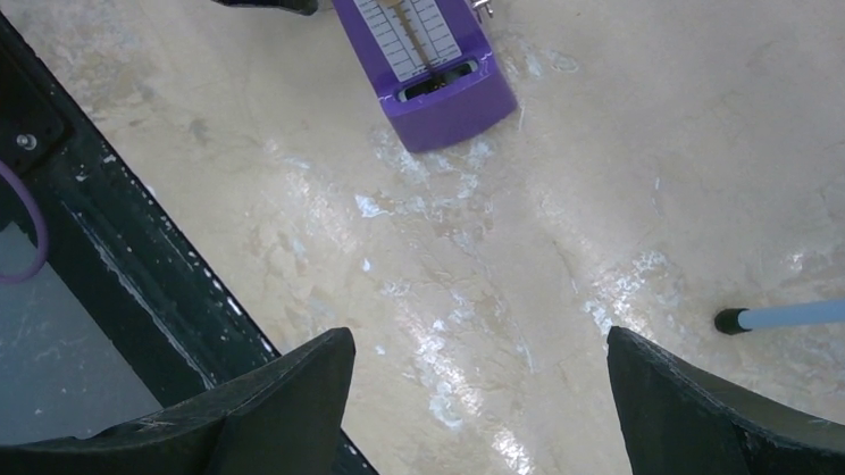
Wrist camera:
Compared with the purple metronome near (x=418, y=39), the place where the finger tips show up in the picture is lower.
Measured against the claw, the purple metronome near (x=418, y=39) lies left.
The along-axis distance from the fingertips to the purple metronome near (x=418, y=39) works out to 8.1 in.
